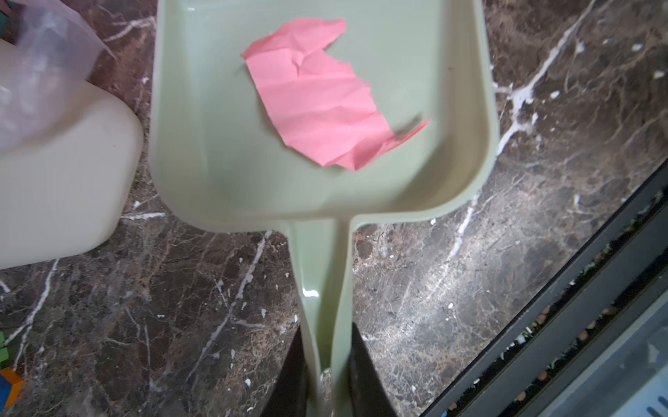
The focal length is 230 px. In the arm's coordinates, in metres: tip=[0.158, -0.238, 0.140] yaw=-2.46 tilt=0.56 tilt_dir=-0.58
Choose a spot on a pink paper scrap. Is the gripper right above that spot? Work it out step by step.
Pink paper scrap: pixel (328, 120)
Spot straight below the gripper: (325, 337)
Offset right in the picture ~ 0.000 m
Offset up in the picture ~ 0.085 m
Picture right, in the arm's axes = (cos(yaw), sin(yaw)) = (cos(-2.46), sin(-2.46)) = (-0.777, -0.630)
Picture up, in the arm's axes = (-sin(yaw), cos(yaw)) = (0.630, -0.777)
Move = offset right * picture right + offset up * picture up = 0.000 * (-0.777, -0.630) + 0.085 * (0.630, -0.777) = (0.054, -0.066) m
Target = tip + move = (0.158, -0.238) + (0.054, -0.066) = (0.212, -0.304) m
Distance to move = sqrt(0.054**2 + (-0.066)**2) = 0.085 m
Lined up (within 0.02 m)? 0.085 >= 0.02, so no
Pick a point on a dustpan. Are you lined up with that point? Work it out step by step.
Dustpan: pixel (233, 181)
Spot straight below the gripper: (325, 337)
Offset right in the picture ~ -0.043 m
Offset up in the picture ~ 0.060 m
Picture right, in the arm's axes = (cos(yaw), sin(yaw)) = (cos(-2.46), sin(-2.46)) = (-0.777, -0.630)
Picture up, in the arm's axes = (-sin(yaw), cos(yaw)) = (0.630, -0.777)
Move = offset right * picture right + offset up * picture up = -0.043 * (-0.777, -0.630) + 0.060 * (0.630, -0.777) = (0.071, -0.020) m
Target = tip + move = (0.158, -0.238) + (0.071, -0.020) = (0.229, -0.258) m
Distance to move = sqrt(0.071**2 + (-0.020)**2) = 0.074 m
Lined up (within 0.02 m)? 0.074 >= 0.02, so no
